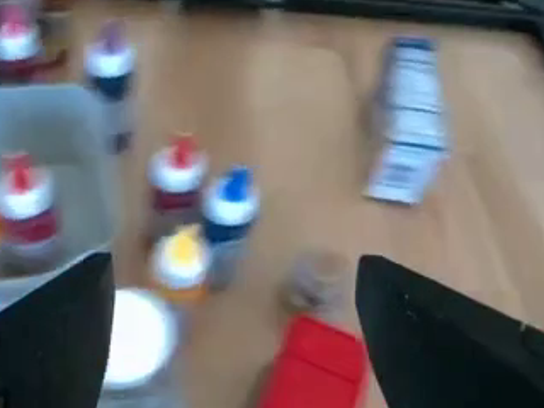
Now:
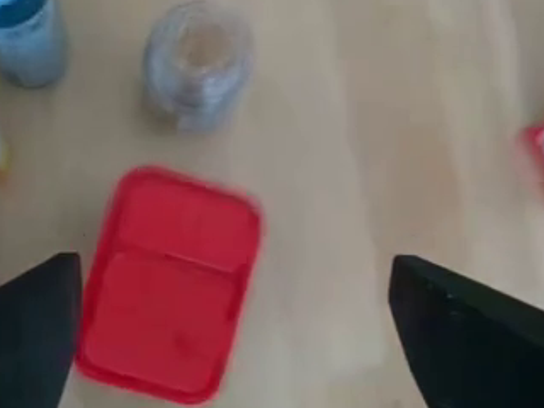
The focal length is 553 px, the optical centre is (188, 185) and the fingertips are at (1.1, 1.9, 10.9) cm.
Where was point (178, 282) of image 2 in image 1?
[323, 380]
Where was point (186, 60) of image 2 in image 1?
[318, 272]
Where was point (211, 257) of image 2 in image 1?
[342, 370]
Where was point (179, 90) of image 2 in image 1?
[312, 289]
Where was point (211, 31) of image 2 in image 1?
[332, 259]
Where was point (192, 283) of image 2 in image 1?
[330, 381]
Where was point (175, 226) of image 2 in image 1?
[322, 349]
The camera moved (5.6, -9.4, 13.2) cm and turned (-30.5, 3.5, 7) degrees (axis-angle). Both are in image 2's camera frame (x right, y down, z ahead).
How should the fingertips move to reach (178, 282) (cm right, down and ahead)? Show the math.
Match in image 1: (323, 380)
Lens distortion: small
Corrected for the turn = (323, 380) rotated by (30.5, -3.5, -7) degrees = (287, 62)
Disparity in y = 62 - 282 = -220 px
Pixels from centre = 62 - 185 = -123 px
Depth = (focal length * move down - pixels from centre * move ahead) / disparity = (553 * (-9.4) - (-123) * 13.2) / (-220) = (-5198.2 - (-1623.6)) / (-220) = -3574.6 / (-220) = 16.2 cm
Right of the camera = (x - centre x) * depth / focal length = (178 - 188) * 16.2 / 553 = -0.3 cm
Down from the camera = (y - centre y) * depth / focal length = (282 - 185) * 16.2 / 553 = 2.8 cm
Offset = (right, down, depth) - fingertips = (-0.3, 2.8, 16.2) - (1.1, 1.9, 10.9) = (-1.4, 0.9, 5.3) cm
Between the fingers? no
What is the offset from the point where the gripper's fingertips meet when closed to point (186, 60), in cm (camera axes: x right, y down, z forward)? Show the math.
Match in image 1: (318, 272)
Lens distortion: small
Corrected for the turn = (318, 272) rotated by (30.5, -3.5, -7) degrees = (281, -48)
Disparity in y = -48 - 60 = -108 px
Pixels from centre = -48 - 185 = -233 px
Depth = (focal length * move down - pixels from centre * move ahead) / disparity = (553 * (-9.4) - (-233) * 13.2) / (-108) = (-5198.2 - (-3075.6)) / (-108) = -2122.6 / (-108) = 19.7 cm
Right of the camera = (x - centre x) * depth / focal length = (186 - 188) * 19.7 / 553 = -0.1 cm
Down from the camera = (y - centre y) * depth / focal length = (60 - 185) * 19.7 / 553 = -4.5 cm
Offset = (right, down, depth) - fingertips = (-0.1, -4.5, 19.7) - (1.1, 1.9, 10.9) = (-1.2, -6.4, 8.8) cm
Between the fingers? no
